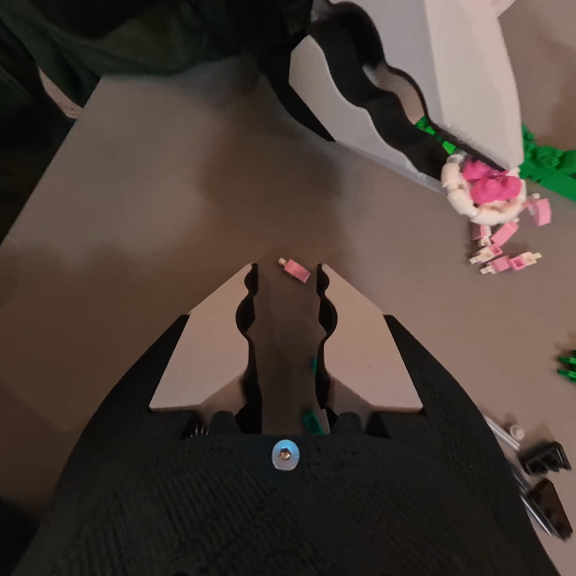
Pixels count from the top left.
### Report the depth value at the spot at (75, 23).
Around 9.2 centimeters

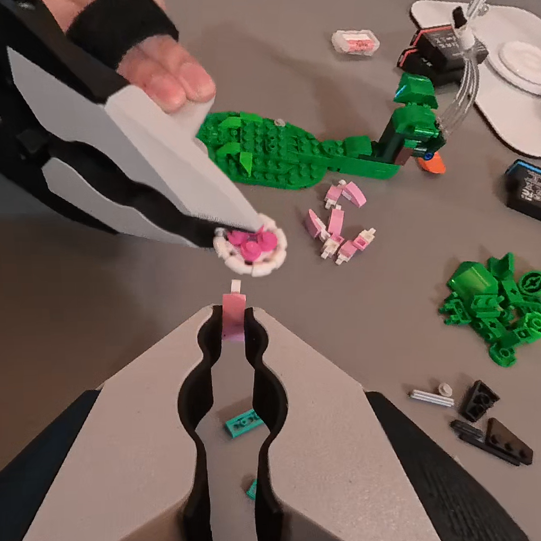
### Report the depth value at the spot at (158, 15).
Around 17.2 centimeters

